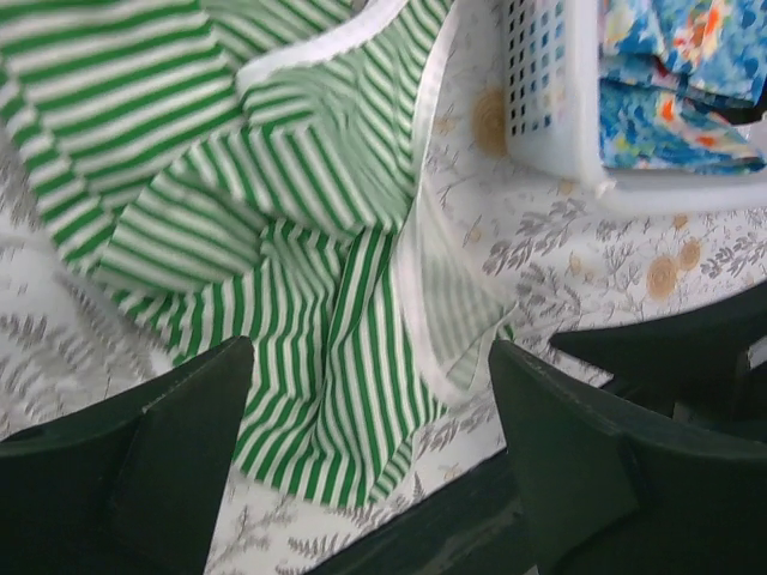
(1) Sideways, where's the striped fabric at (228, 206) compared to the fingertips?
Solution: Left by 6.3 centimetres
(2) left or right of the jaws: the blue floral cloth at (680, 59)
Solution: Right
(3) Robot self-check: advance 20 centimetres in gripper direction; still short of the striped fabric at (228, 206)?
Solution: No
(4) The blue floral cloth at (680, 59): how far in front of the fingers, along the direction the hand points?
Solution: About 22.0 centimetres
